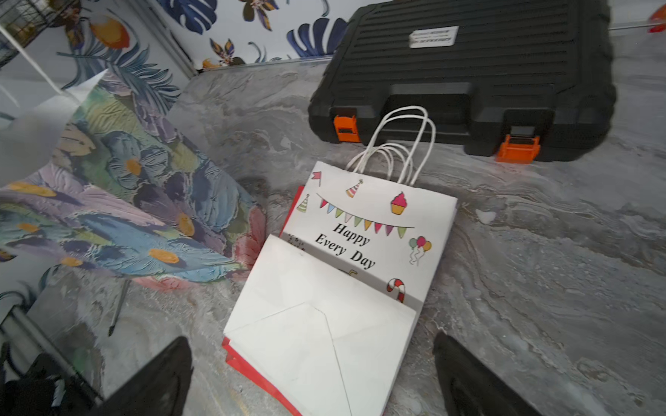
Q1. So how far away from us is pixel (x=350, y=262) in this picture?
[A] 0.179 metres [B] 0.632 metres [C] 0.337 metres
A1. C

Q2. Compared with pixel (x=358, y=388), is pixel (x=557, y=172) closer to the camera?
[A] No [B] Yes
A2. A

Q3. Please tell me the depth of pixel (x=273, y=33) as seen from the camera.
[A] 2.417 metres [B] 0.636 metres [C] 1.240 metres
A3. B

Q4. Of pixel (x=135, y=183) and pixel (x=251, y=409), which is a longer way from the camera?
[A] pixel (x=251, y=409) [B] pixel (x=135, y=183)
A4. A

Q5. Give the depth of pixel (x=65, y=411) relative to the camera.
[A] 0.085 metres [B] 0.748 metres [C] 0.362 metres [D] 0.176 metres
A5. C

